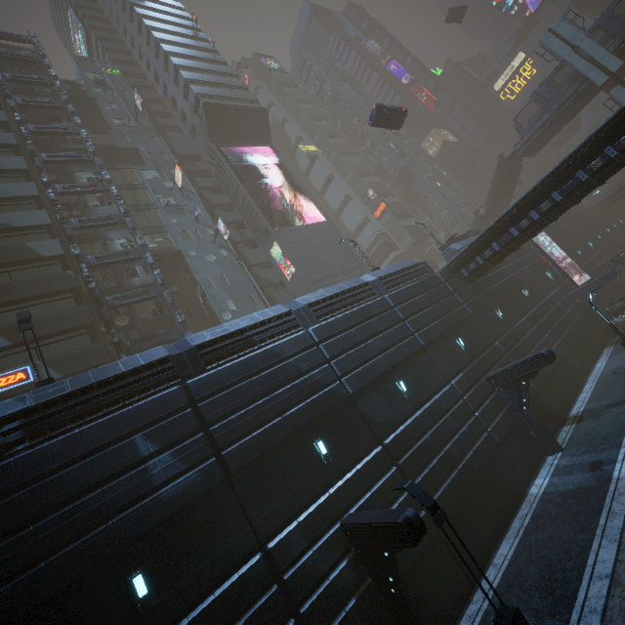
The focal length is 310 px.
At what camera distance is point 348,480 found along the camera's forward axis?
38.8ft

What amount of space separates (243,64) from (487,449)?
298 feet

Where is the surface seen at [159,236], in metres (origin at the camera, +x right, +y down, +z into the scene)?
(-14.62, -7.24, 29.89)

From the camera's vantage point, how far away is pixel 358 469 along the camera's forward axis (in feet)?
40.1

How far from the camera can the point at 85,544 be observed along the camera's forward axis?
27.0 ft

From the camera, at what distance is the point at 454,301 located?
68.9 feet

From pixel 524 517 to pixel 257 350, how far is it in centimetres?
1375

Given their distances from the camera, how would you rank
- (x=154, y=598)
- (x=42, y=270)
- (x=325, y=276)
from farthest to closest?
(x=325, y=276) → (x=42, y=270) → (x=154, y=598)

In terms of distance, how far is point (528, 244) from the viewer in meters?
31.6

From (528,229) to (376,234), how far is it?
1582 inches

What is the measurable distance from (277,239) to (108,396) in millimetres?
25553

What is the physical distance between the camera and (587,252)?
126ft

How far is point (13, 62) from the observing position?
34500 millimetres

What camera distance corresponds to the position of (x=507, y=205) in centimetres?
4391

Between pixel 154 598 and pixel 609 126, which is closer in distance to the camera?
pixel 154 598

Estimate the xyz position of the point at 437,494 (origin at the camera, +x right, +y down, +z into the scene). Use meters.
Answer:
(5.22, 7.58, 13.01)

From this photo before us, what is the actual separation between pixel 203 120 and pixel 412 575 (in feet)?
149

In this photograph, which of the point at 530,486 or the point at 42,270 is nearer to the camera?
the point at 530,486

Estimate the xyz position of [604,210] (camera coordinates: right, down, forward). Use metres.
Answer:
(49.00, -17.15, 52.53)

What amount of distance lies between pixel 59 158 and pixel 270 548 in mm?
34699

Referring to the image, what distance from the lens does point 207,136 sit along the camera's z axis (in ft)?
125

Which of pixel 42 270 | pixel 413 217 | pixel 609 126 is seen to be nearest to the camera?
pixel 609 126

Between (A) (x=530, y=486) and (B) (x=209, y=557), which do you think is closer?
(B) (x=209, y=557)
